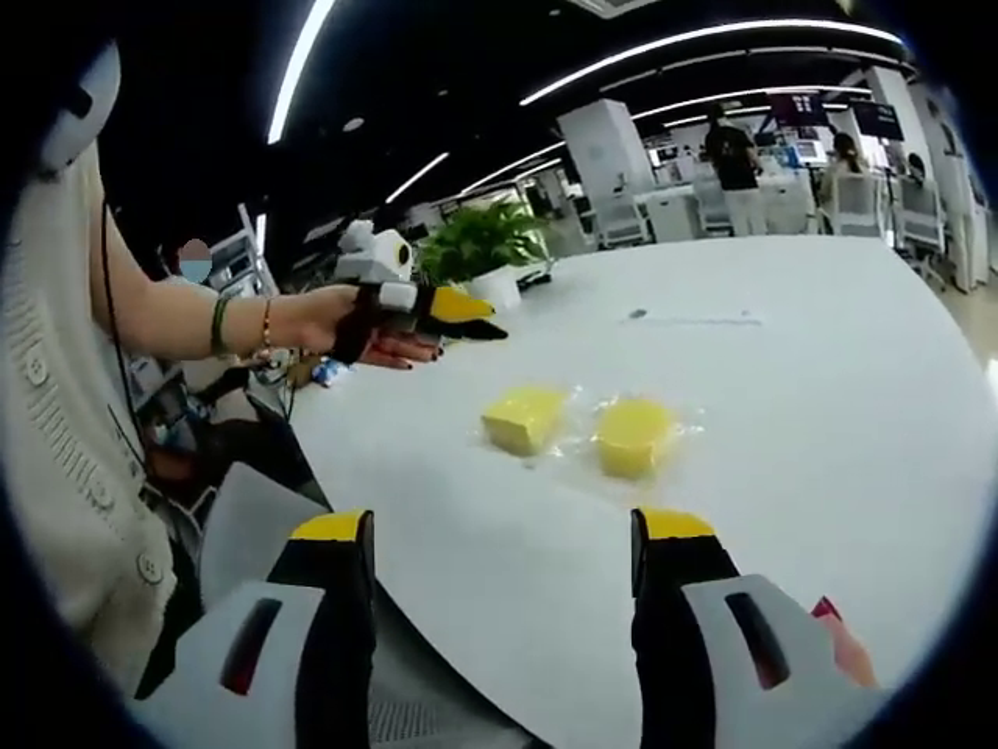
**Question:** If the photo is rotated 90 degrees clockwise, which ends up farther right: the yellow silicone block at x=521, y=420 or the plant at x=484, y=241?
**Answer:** The plant.

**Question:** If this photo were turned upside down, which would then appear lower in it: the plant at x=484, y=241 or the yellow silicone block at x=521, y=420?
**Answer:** The plant.

